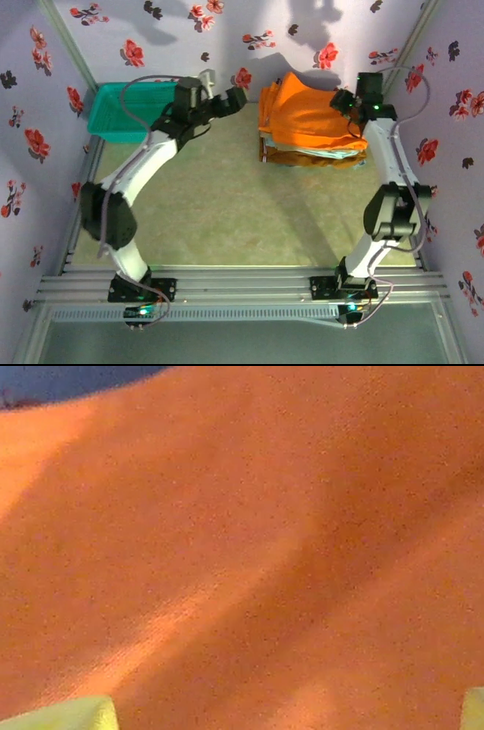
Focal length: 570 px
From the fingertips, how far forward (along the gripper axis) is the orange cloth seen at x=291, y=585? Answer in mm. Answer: 108
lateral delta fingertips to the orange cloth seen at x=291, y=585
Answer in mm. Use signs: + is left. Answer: -2
